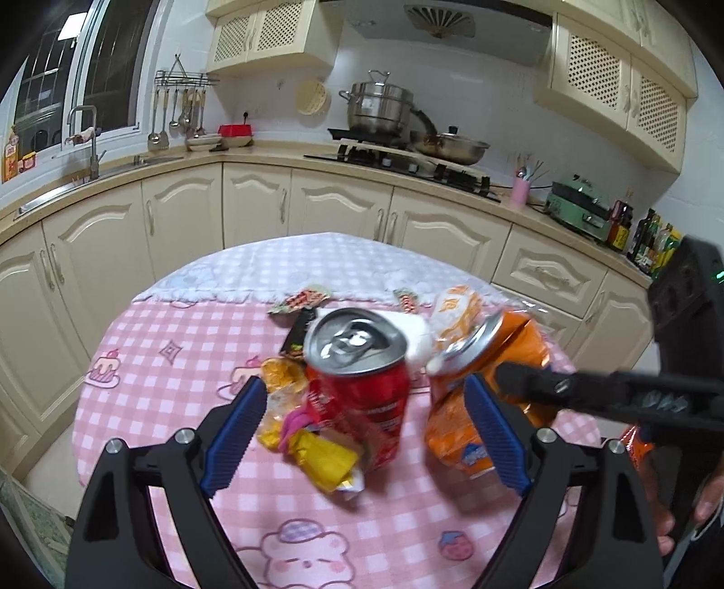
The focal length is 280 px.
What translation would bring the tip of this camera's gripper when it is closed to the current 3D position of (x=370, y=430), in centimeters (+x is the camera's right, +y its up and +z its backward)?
(0.4, -3.1, -0.3)

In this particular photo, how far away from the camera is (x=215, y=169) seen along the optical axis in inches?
40.04

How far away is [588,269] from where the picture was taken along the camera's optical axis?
2.345ft

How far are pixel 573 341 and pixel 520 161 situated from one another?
853 millimetres

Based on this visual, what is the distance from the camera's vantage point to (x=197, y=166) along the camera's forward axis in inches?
36.23

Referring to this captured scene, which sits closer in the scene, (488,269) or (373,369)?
(373,369)

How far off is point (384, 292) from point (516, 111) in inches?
51.24

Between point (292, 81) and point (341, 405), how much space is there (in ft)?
5.979

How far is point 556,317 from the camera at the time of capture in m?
0.840

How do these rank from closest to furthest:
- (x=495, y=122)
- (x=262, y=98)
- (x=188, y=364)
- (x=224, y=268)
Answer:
(x=188, y=364) → (x=224, y=268) → (x=495, y=122) → (x=262, y=98)

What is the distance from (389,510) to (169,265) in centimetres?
121.1

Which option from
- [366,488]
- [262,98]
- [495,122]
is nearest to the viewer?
[366,488]

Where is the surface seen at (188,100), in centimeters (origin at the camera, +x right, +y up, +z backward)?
(-105.4, 120.8, -107.4)

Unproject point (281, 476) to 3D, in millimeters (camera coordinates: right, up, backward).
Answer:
(-55, -114, -152)

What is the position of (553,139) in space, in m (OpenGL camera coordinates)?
(0.922, 0.796, -0.948)

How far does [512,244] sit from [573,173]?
29.40 inches

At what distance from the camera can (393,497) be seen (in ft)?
0.495

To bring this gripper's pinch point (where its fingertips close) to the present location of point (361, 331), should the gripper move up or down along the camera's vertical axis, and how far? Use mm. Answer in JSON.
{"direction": "up", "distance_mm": 20}

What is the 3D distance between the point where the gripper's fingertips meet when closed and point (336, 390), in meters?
0.016

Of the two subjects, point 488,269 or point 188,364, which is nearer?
point 188,364

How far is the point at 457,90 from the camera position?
3.336 ft

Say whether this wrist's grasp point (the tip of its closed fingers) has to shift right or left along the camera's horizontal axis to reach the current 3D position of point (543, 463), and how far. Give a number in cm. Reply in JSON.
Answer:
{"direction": "right", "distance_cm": 5.1}

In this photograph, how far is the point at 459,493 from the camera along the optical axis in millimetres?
155

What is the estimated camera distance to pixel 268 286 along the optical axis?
33.2 cm

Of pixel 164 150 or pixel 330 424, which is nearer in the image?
pixel 330 424

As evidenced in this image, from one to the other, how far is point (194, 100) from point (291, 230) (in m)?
1.193

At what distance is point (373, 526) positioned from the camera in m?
0.132
